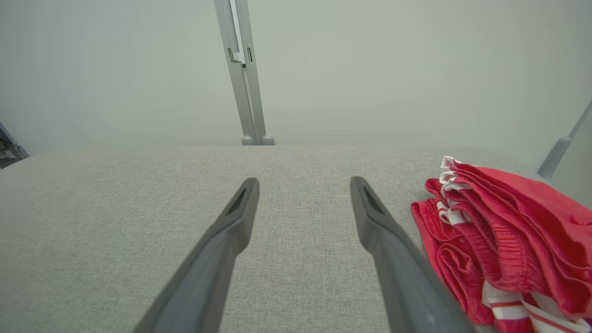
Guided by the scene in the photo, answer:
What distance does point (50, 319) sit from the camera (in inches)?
7.77

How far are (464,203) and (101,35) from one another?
35.98 inches

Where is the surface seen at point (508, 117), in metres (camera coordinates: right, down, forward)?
(0.620, -0.138, 0.635)

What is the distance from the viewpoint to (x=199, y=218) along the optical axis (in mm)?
285

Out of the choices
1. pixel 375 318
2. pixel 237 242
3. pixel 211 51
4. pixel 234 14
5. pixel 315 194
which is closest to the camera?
pixel 237 242

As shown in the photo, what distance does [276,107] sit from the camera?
2.290 feet

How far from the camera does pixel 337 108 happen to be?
68.0 centimetres

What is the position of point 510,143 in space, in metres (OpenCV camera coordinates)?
(0.667, -0.067, 0.678)

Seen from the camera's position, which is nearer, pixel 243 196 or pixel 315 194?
pixel 243 196

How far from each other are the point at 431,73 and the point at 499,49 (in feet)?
0.539

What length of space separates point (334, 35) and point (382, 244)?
614 mm

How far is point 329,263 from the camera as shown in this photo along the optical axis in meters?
0.228

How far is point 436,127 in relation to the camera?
68.0cm

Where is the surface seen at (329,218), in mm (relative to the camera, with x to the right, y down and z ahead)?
(43, 64, 275)

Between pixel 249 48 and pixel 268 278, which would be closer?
pixel 268 278

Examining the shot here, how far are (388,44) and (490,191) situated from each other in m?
0.507

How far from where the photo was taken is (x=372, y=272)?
0.718ft

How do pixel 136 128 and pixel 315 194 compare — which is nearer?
pixel 315 194

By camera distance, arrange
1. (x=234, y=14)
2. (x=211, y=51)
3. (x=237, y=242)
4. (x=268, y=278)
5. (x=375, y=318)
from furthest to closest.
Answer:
(x=211, y=51) > (x=234, y=14) > (x=268, y=278) > (x=375, y=318) > (x=237, y=242)

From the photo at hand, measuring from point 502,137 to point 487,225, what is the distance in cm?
68.1

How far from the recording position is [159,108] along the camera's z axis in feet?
2.425

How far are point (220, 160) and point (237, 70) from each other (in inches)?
14.04

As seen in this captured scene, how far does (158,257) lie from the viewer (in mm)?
243
